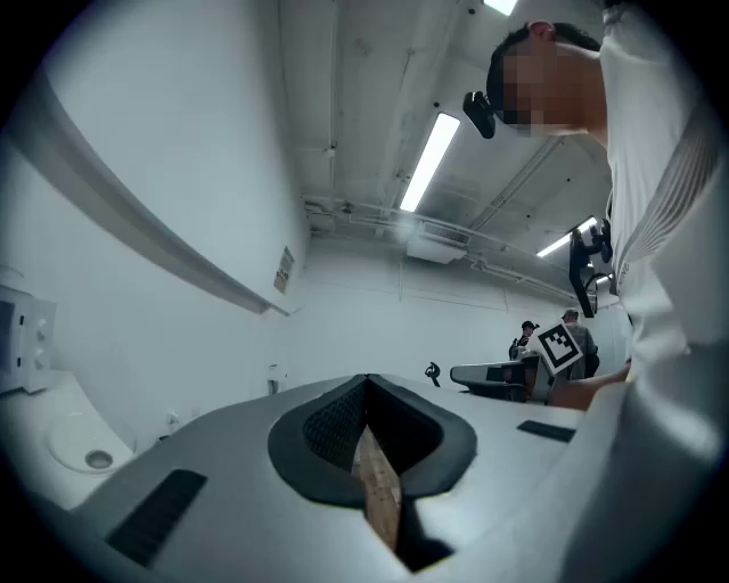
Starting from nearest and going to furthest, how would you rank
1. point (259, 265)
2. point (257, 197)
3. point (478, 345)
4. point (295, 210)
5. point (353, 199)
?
point (257, 197), point (259, 265), point (295, 210), point (353, 199), point (478, 345)

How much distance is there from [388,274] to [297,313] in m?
1.654

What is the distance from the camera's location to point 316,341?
251.4cm

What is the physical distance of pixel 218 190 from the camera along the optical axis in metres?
0.801

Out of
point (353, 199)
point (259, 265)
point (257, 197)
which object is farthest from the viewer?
point (353, 199)

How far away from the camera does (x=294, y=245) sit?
2.299 m

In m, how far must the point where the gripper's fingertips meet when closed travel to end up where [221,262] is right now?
1.382

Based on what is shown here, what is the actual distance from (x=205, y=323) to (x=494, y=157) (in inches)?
133.16

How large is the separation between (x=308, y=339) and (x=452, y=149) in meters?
3.198

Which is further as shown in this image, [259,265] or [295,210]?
[295,210]

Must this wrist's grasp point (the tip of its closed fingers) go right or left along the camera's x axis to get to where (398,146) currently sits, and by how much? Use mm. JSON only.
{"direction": "right", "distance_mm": 373}

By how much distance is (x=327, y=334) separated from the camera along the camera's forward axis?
8.413 ft

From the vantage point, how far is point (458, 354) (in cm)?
265.3

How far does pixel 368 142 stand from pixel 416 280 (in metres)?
2.221

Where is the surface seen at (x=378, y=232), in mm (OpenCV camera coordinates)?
(255, -1068, 2949)

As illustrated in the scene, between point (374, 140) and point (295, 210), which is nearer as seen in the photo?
point (374, 140)

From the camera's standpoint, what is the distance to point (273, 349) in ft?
7.397

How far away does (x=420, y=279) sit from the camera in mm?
2993

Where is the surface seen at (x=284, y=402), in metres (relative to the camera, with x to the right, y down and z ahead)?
(-0.040, 0.054, 0.072)

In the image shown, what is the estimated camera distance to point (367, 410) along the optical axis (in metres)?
0.099

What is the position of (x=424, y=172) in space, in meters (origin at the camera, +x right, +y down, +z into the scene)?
(0.600, -1.209, 1.464)

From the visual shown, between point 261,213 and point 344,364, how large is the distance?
87.35 inches

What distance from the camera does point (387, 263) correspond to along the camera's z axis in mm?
3022

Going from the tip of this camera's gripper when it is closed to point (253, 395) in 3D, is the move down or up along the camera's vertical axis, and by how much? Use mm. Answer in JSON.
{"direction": "down", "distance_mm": 1224}

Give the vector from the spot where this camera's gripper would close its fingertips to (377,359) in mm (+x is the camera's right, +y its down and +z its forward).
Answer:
(194, 968, 2412)

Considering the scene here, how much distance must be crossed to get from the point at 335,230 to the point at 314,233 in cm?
37.9

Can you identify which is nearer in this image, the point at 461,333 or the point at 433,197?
the point at 433,197
